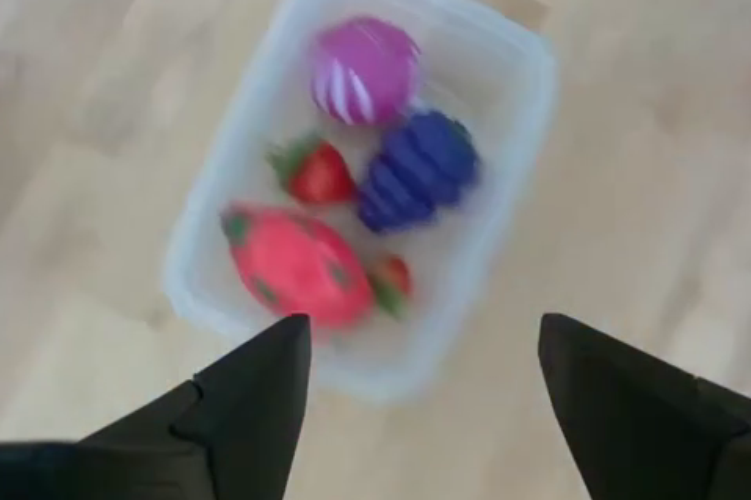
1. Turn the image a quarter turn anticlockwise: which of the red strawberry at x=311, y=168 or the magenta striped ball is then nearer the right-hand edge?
The red strawberry.
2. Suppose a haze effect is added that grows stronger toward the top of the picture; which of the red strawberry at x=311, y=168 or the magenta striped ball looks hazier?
The magenta striped ball.
